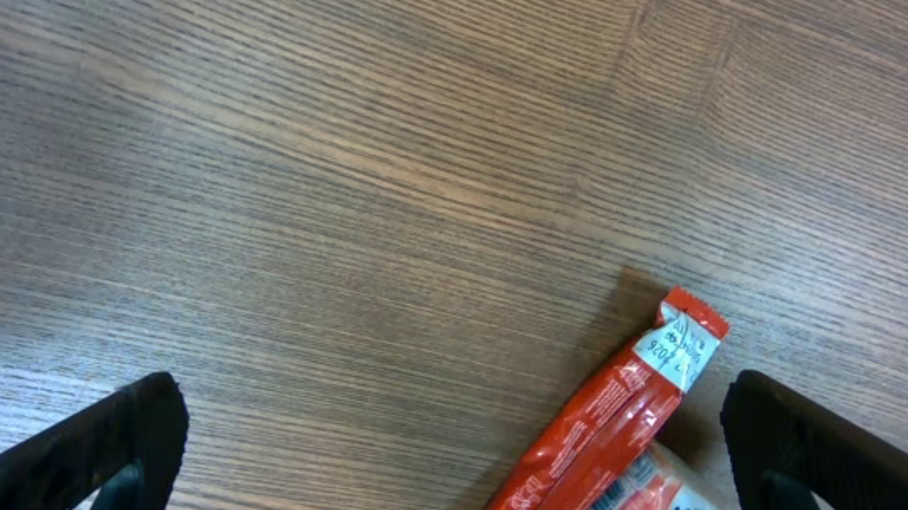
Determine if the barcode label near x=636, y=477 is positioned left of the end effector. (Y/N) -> N.
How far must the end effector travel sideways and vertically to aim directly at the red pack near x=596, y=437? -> Right by 5.1 centimeters / down by 8.9 centimeters.
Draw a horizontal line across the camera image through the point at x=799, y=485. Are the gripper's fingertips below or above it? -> Above.
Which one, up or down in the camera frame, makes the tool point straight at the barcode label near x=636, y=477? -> Down.
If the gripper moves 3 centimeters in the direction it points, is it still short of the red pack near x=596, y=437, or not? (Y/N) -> Y.
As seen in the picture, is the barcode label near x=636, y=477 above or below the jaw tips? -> Below.
